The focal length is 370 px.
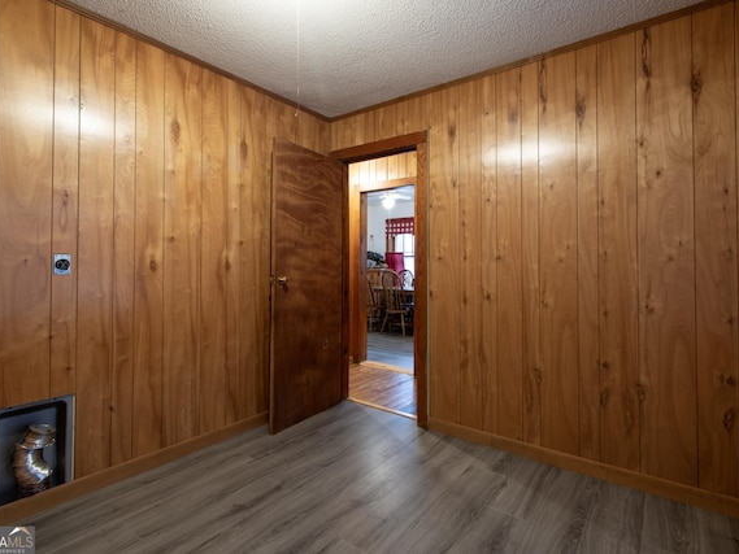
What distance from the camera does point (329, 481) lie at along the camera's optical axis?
2.03 metres

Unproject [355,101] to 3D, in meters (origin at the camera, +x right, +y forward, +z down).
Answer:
(-0.11, 2.96, -1.41)

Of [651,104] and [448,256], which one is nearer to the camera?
[651,104]

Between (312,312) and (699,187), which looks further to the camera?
(312,312)

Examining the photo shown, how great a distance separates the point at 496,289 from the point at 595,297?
56 centimetres

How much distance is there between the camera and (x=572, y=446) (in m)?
2.19

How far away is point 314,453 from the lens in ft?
7.70

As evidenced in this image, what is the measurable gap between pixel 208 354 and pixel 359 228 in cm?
252

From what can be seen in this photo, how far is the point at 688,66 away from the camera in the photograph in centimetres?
188

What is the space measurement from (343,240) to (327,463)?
182 centimetres

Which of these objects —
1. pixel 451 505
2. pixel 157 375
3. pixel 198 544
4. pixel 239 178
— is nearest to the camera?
pixel 198 544

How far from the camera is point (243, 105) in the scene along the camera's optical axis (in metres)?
2.63

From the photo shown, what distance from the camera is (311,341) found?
295 centimetres

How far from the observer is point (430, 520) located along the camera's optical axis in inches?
67.7

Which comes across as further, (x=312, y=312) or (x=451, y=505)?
(x=312, y=312)

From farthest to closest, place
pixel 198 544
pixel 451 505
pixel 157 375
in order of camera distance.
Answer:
pixel 157 375, pixel 451 505, pixel 198 544

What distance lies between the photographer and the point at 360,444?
97.4 inches

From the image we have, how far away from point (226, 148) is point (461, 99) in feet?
5.49

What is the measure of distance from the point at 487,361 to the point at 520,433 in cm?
48

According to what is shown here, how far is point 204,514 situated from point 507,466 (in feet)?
5.49

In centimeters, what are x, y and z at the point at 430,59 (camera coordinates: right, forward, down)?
(38, 233, -137)

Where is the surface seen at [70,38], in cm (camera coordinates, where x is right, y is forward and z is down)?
(-149, 183, -119)

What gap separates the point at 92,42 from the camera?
190 centimetres
